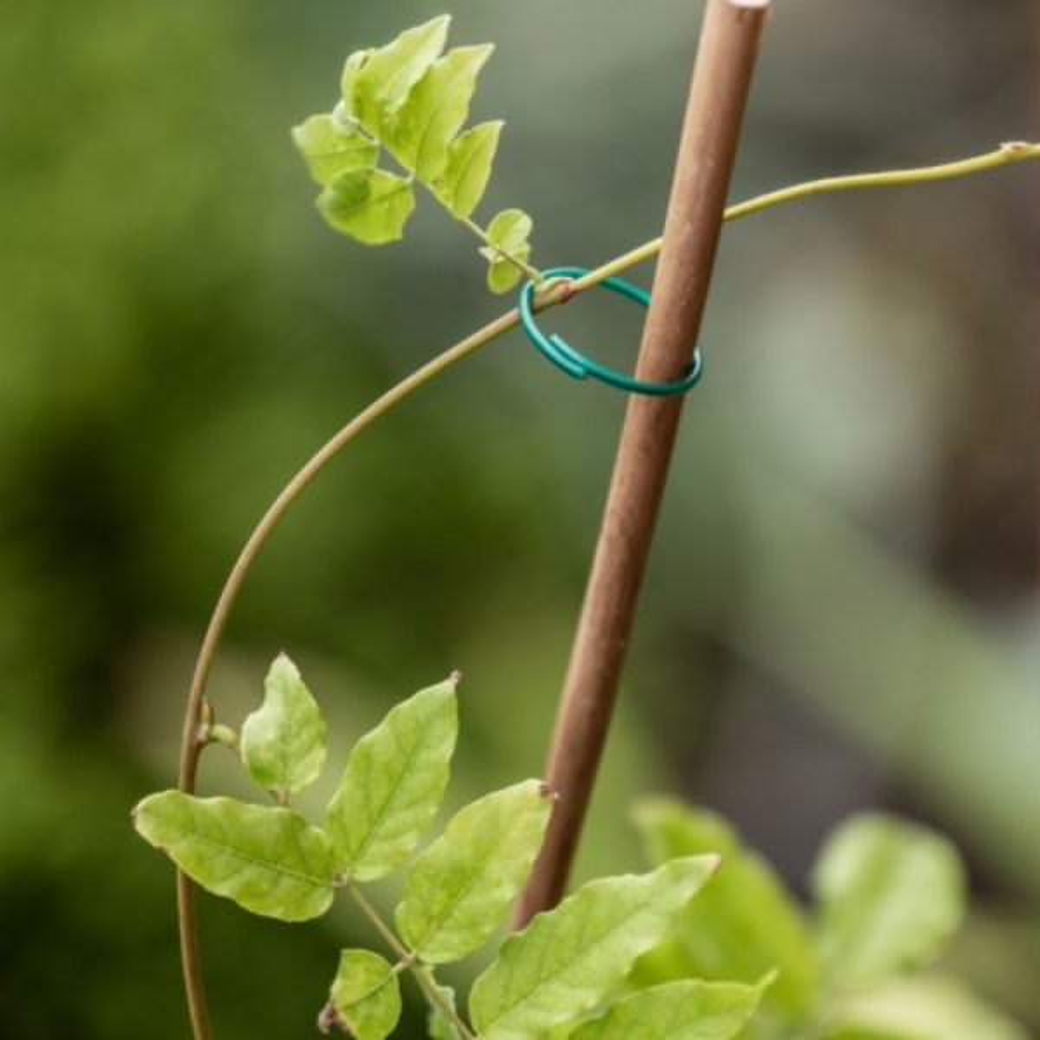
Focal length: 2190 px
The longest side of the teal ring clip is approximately 3.0 centimeters.
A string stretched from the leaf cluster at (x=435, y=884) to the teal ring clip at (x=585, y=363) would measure 8.5 centimeters.
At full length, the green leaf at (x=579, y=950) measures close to 4.4 centimeters.
